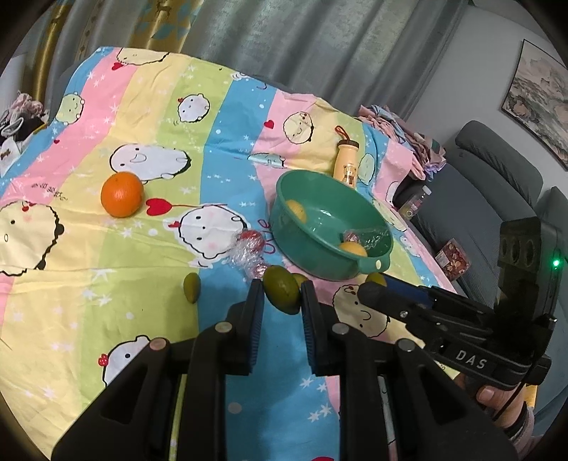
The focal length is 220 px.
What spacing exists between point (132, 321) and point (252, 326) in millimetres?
156

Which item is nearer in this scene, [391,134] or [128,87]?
[128,87]

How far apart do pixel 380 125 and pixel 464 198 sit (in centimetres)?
47.4

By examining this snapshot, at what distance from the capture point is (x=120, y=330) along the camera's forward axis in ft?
0.47

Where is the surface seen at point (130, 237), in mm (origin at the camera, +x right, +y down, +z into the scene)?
(-190, 6, 219)

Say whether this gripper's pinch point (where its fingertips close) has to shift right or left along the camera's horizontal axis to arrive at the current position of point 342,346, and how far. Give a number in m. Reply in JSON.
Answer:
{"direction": "right", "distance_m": 0.022}

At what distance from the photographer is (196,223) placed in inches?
11.22

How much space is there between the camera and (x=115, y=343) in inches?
5.13

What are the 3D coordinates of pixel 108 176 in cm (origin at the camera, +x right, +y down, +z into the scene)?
(-29.3, -9.3, 26.4)

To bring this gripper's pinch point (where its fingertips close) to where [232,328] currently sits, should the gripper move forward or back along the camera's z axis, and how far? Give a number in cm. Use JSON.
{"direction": "back", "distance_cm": 5.3}

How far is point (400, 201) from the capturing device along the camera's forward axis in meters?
0.84

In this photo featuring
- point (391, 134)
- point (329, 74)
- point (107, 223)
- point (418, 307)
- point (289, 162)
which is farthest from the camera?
point (329, 74)

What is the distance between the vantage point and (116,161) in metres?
0.29

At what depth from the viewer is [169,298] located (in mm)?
193

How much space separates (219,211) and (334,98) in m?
1.04

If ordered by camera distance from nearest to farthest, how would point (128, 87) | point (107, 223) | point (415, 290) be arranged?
point (415, 290)
point (107, 223)
point (128, 87)

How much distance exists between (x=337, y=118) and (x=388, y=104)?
0.89m

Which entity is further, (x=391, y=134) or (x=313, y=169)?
(x=391, y=134)

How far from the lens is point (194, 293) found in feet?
0.66

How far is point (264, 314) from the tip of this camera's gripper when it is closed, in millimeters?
116

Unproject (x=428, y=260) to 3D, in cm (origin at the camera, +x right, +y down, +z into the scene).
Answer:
(46.2, 9.1, 58.6)

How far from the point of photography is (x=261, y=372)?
0.571 feet

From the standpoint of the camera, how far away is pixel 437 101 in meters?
1.00

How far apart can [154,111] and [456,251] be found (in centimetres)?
97.5

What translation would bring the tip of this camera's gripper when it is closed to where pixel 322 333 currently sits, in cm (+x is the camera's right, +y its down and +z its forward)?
(1.5, 0.5, -5.3)

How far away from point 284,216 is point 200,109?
1.192 ft

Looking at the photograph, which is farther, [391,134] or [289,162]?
[391,134]
